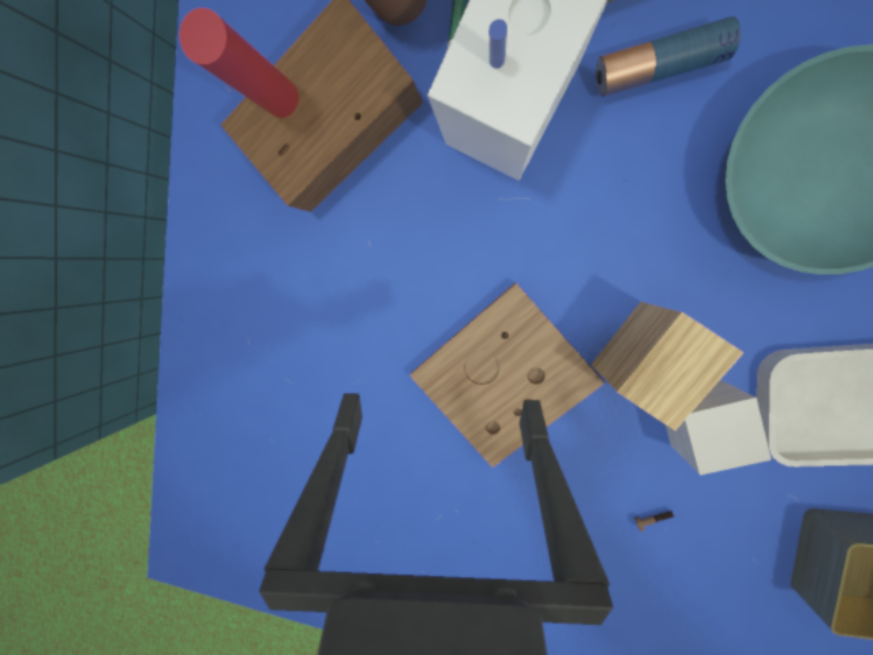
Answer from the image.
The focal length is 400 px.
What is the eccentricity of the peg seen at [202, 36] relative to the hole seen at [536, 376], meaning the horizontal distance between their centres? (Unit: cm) 23.6 cm.
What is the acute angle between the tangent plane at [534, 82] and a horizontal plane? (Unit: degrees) 0 degrees.
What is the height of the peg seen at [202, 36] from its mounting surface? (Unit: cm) 6.6 cm.
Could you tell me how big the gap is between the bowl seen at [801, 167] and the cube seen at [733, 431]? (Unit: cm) 7.4 cm.
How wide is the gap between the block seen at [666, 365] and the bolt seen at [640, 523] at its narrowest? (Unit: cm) 8.6 cm.
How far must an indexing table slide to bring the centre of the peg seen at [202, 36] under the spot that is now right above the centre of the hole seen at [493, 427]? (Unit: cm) 25.0 cm.
